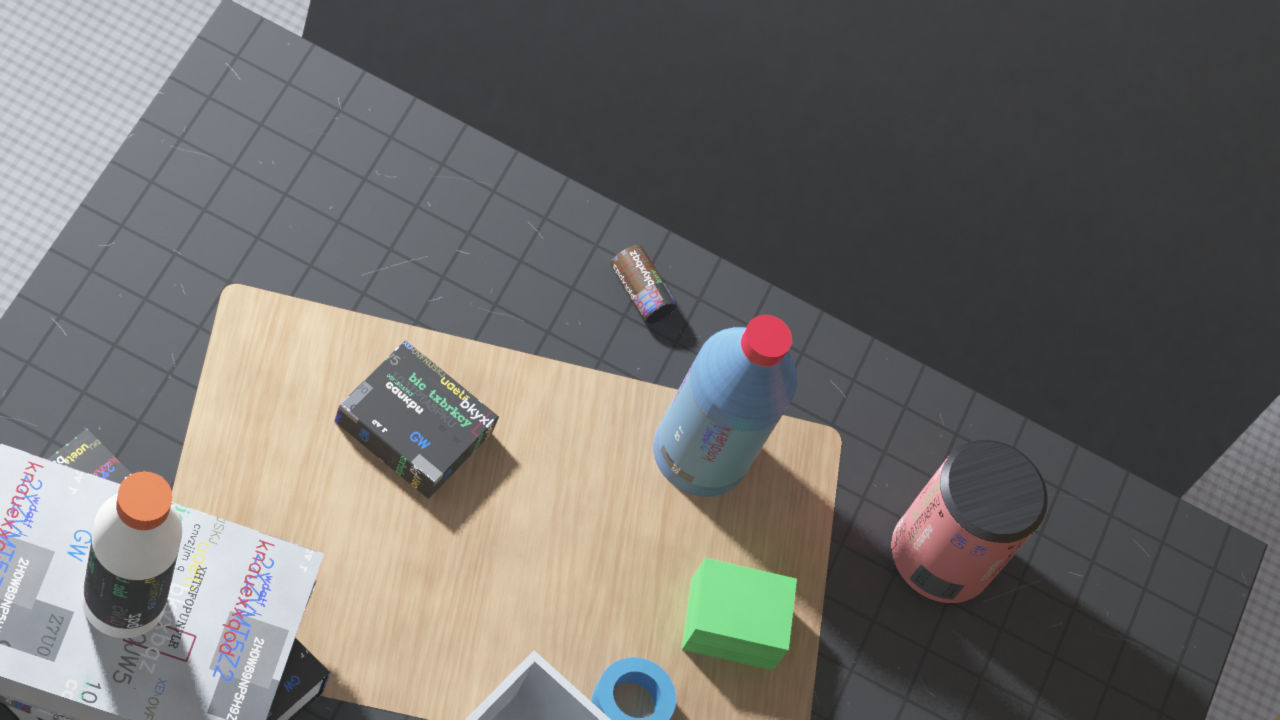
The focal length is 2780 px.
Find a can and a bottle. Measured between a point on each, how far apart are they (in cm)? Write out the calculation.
Can: pixel (969, 521), depth: about 179.8 cm
Bottle: pixel (726, 407), depth: about 178.2 cm
Difference in the image plane: about 17.4 cm
Depth difference = 179.8 - 178.2 = 1.6 cm
Straight-line distance = sqrt(difference in the image plane^2 + depth difference^2) = sqrt(17.4^2 + 1.6^2) = 17.5 cm
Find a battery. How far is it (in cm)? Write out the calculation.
Pixel: (643, 284)
Opposite edges: (623, 250), (663, 318)
Apparent size = sqrt((663 - 623)^2 + (318 - 250)^2) = 79 px
True size: about 5.5 cm
Depth = focal length * true size / apparent size = 2780 * 5.5 / 79 = 193.5 cm
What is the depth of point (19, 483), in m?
1.687
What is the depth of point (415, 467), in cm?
181.6
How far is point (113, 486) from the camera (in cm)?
170.0
